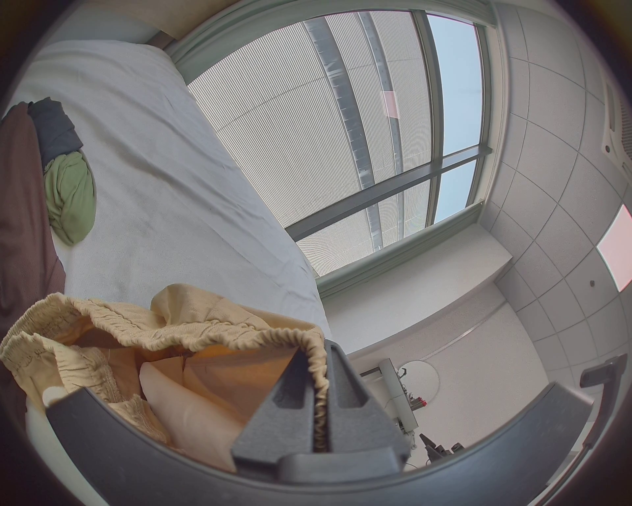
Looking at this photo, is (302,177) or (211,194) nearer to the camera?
(211,194)

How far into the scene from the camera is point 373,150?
4.055 ft

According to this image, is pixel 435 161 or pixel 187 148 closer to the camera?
pixel 187 148

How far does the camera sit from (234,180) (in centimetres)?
76.4

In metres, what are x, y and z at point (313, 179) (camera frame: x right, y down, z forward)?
(-0.014, -0.594, 1.299)

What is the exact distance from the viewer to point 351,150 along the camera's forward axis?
1198 mm

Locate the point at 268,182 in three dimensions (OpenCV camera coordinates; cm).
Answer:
(-35.6, -53.5, 121.0)

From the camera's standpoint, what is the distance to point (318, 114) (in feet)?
3.100

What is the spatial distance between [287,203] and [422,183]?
138.9 cm

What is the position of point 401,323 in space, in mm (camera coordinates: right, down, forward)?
(1020, 835, 1820)

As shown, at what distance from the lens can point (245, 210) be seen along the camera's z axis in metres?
0.744

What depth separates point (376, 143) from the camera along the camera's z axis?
3.916 ft

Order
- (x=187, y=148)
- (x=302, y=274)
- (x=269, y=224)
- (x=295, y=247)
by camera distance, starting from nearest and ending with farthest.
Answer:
(x=187, y=148) < (x=269, y=224) < (x=302, y=274) < (x=295, y=247)

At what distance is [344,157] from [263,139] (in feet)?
2.043

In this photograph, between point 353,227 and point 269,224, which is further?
point 353,227

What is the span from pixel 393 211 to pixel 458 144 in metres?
1.132

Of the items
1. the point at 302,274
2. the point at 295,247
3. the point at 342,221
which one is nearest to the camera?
the point at 302,274

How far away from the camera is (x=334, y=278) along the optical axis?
197.2 cm

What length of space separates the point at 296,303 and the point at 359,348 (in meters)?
1.439

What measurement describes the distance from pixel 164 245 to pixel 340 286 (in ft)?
6.481

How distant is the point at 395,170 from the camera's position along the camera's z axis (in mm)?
1434

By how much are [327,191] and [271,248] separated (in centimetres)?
82.1

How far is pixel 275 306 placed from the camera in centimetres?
62.0
